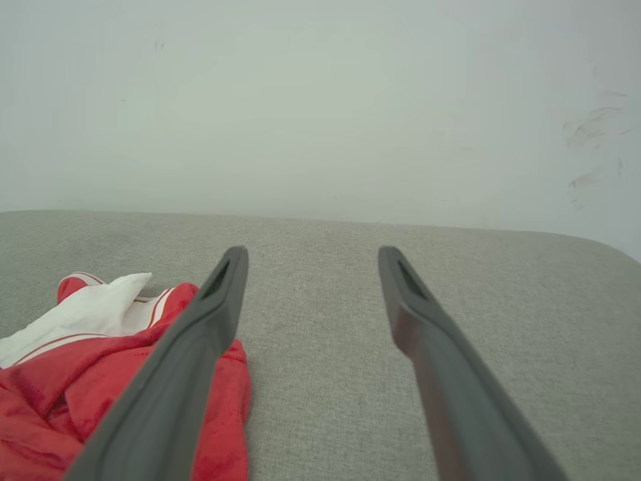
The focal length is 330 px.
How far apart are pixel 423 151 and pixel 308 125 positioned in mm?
208

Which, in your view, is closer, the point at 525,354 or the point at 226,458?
the point at 226,458

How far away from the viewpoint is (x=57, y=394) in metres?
0.173

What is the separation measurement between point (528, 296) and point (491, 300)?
42mm

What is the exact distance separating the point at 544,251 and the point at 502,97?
0.878 feet

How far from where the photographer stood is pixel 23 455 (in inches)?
5.82

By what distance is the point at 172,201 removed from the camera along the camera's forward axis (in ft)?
2.304

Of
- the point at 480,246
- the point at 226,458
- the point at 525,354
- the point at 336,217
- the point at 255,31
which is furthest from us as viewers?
the point at 336,217

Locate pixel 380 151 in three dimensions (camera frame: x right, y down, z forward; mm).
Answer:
(107, -160, 587)

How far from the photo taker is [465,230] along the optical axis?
46.1 centimetres

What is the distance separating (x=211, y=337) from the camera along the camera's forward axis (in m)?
0.077

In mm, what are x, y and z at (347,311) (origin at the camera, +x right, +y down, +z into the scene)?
(25, 65, 303)

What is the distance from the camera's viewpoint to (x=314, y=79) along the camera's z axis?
0.541 metres

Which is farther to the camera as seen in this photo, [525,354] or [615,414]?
[525,354]

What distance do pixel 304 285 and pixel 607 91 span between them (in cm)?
55.8

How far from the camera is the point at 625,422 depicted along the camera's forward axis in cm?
21.7

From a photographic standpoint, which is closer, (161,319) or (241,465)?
(241,465)

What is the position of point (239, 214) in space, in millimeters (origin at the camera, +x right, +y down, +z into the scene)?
(-174, -57, 694)

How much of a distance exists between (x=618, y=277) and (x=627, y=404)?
18.9 cm

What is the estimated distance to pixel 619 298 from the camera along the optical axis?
32.7 cm

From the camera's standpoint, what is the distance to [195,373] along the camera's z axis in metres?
0.067

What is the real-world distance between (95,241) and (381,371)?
40.9 cm

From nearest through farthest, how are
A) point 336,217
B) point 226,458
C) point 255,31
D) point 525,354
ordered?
1. point 226,458
2. point 525,354
3. point 255,31
4. point 336,217
